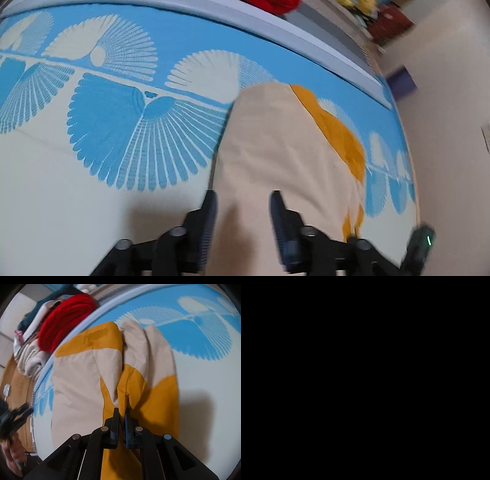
- What's the 3D distance the spot at pixel (198, 383) to the spot at pixel (159, 414)? Use cm.
= 8.3
- Guess how far the spot at pixel (117, 333) is from the lens. Use cm.
= 16.4
- What's the z-distance of the spot at pixel (125, 394) from the camera? Use cm.
= 12.5
- So how far away from us is the spot at pixel (159, 414) in this picture? Use cm.
= 12.5
- Along the viewing direction, how far away is the spot at pixel (158, 329)? Use cm.
= 18.3
- Hey, which is nearer the camera, the spot at pixel (48, 333) or the spot at pixel (48, 373)?
= spot at pixel (48, 333)
